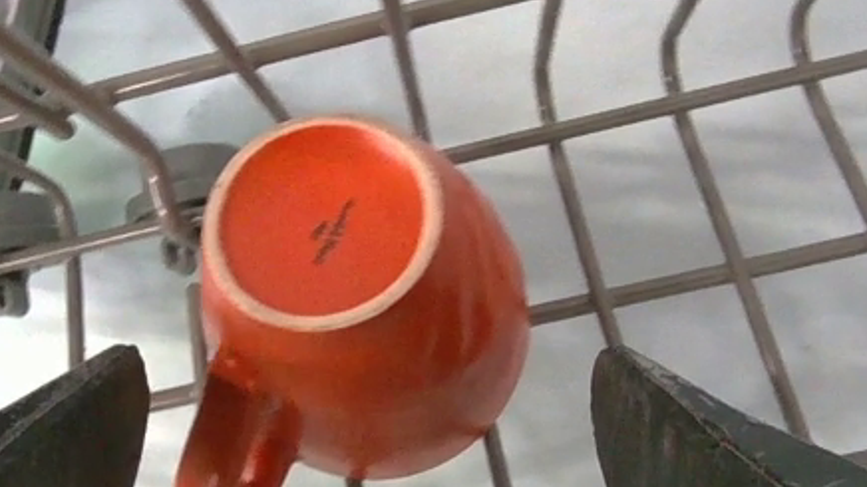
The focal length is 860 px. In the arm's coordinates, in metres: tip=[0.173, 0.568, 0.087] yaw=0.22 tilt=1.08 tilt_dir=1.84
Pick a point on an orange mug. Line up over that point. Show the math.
Orange mug: at (364, 285)
Where the gripper would land: (365, 368)
Gap right in the picture ~ 0.003 m
Gap up in the picture ~ 0.010 m
Picture right, in the arm's axes = (cos(yaw), sin(yaw)) = (cos(0.22), sin(0.22)) = (0.976, 0.218)
Picture up, in the arm's axes = (-sin(yaw), cos(yaw)) = (-0.218, 0.976)
Move = gap right * picture right + gap up * picture up = 0.003 * (0.976, 0.218) + 0.010 * (-0.218, 0.976) = (0.001, 0.010) m
Target = tip + move = (0.173, 0.568) + (0.001, 0.010) = (0.174, 0.578) m
Length of the move = sqrt(0.001**2 + 0.010**2) = 0.010 m
Lined up before moving (within 0.02 m)? 0.010 < 0.02, so yes
